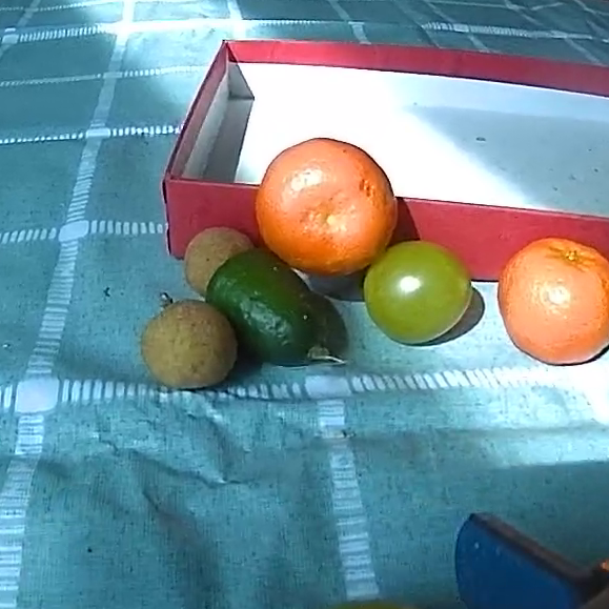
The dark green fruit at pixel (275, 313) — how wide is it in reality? 0.028 metres.
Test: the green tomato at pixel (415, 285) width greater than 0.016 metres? Yes.
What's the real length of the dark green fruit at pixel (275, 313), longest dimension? 0.044 metres.
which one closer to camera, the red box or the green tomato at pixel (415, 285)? The green tomato.
